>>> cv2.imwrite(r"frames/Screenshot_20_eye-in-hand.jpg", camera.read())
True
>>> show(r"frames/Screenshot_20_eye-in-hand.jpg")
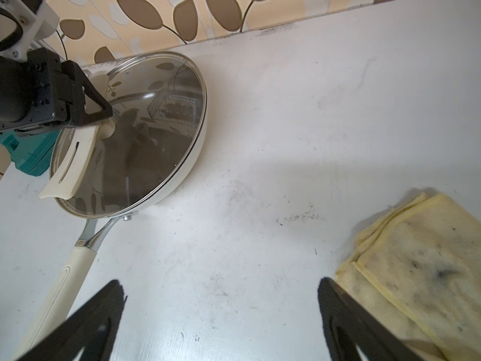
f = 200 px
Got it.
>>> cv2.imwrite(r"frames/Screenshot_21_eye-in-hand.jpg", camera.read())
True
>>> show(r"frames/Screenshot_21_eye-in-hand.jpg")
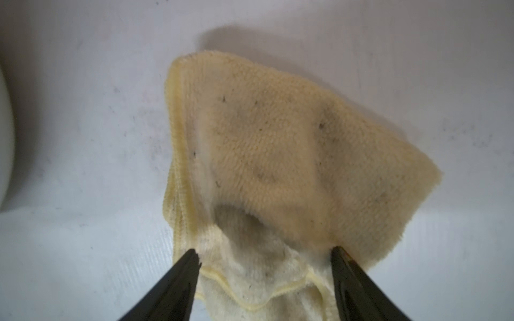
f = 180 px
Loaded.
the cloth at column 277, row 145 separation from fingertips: 5.8 centimetres.
